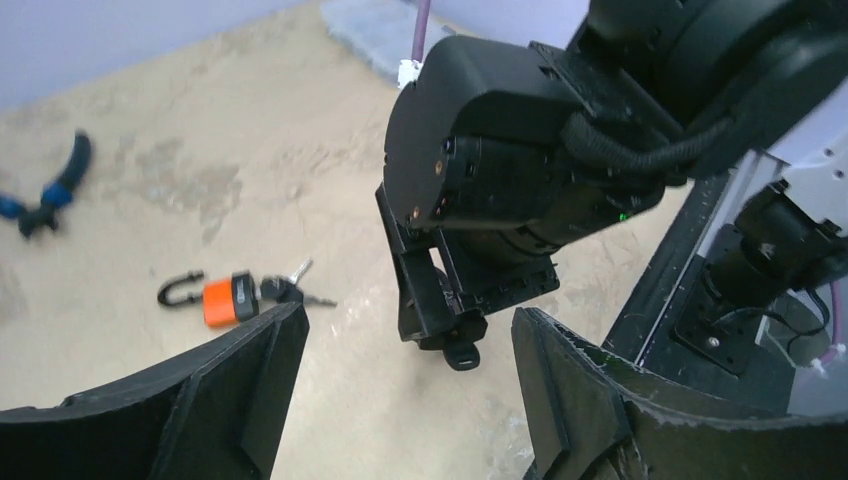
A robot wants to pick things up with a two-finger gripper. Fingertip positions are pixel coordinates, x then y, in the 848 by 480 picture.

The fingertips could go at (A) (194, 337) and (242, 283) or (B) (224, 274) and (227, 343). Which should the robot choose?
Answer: B

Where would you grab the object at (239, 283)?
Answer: [[199, 301], [299, 274]]

